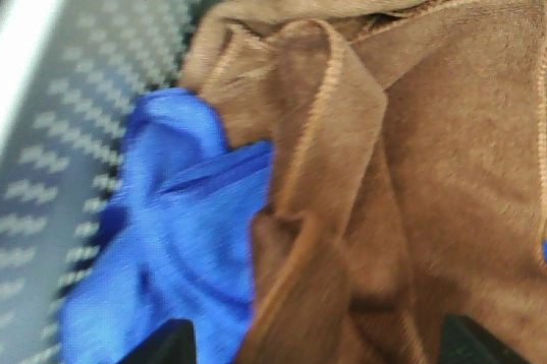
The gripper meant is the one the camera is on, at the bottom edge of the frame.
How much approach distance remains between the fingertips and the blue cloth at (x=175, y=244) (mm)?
82 mm
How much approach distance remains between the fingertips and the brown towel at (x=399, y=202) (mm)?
106 mm
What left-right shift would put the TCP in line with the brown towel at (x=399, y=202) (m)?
0.038 m right
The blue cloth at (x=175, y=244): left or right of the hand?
left
